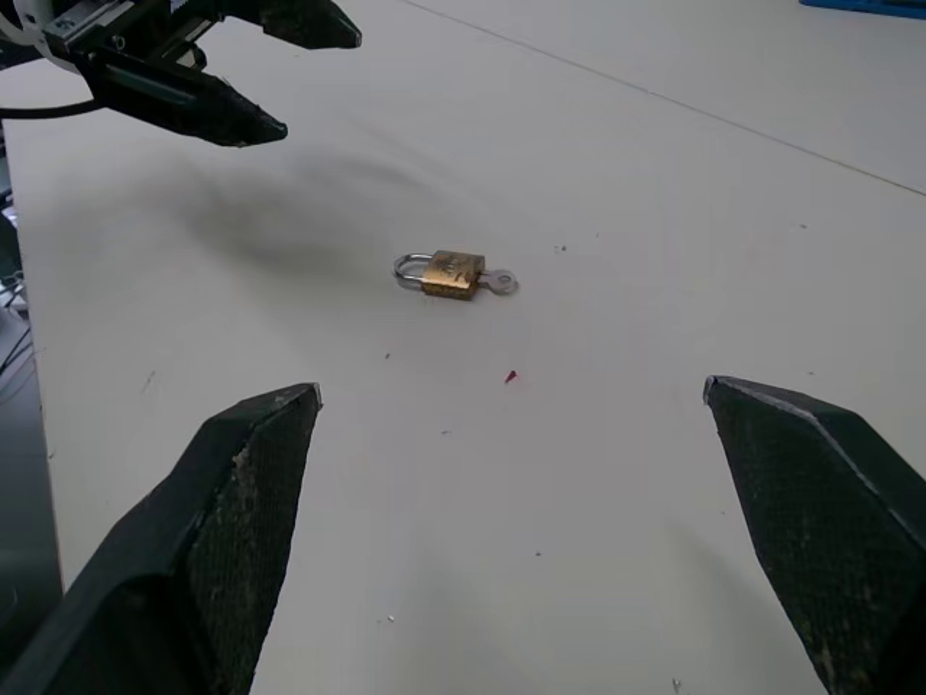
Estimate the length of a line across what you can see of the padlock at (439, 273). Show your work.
True span ≈ 5.9 cm
Edges: (393, 269), (516, 281)
Apparent span = √((516 - 393)² + (281 - 269)²) = 124 px
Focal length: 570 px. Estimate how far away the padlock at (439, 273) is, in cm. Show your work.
Distance = focal length × true span / apparent span = 570 × 5.9 / 124 = 27.1 cm
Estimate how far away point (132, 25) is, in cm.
22.7
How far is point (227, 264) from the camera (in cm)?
29.0
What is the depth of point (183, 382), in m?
0.24
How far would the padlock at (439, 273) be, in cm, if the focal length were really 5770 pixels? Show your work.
Distance = focal length × true span / apparent span = 5770 × 5.9 / 124 = 274.5 cm
